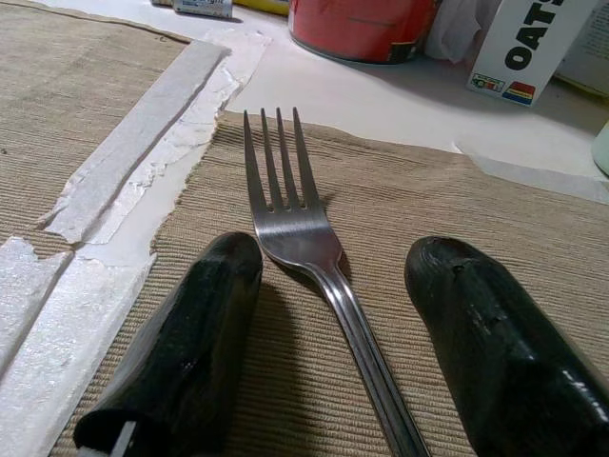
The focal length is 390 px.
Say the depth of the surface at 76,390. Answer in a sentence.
The distance from the camera to the surface at 76,390 comes out to 83 millimetres.
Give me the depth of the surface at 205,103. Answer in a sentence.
The distance from the camera to the surface at 205,103 comes out to 196 millimetres.
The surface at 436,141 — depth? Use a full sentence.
In this image, the depth of the surface at 436,141 is roughly 200 millimetres.
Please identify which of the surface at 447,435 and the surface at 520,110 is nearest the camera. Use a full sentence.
In the comparison between the surface at 447,435 and the surface at 520,110, the closer to the camera is the surface at 447,435.
